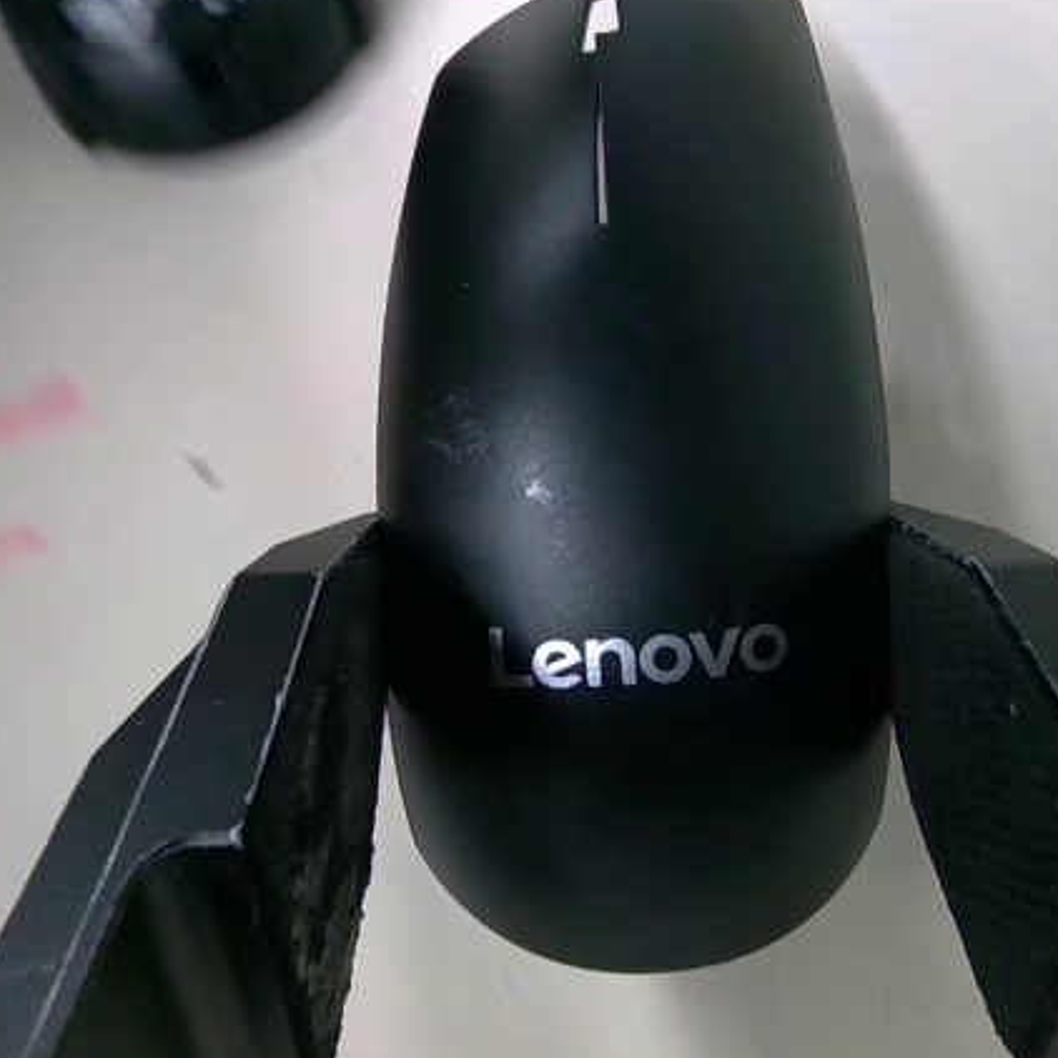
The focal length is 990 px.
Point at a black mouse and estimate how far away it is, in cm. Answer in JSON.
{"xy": [638, 472], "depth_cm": 8.5}
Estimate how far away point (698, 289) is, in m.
0.09
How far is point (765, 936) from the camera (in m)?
0.09
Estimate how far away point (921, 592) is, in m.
0.08
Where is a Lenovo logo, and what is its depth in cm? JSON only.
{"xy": [610, 660], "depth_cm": 8.1}
